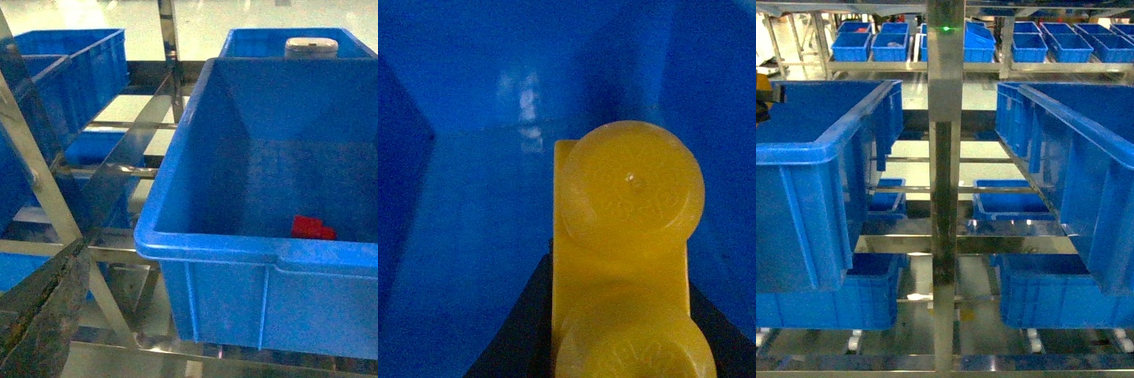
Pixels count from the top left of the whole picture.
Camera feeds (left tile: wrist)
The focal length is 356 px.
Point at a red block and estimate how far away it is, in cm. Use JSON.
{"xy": [312, 227], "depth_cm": 46.8}
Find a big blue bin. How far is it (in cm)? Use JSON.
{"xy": [271, 258], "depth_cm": 26.7}
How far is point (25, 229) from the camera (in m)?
0.55
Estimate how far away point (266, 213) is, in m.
0.57
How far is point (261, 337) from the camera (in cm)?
34.5
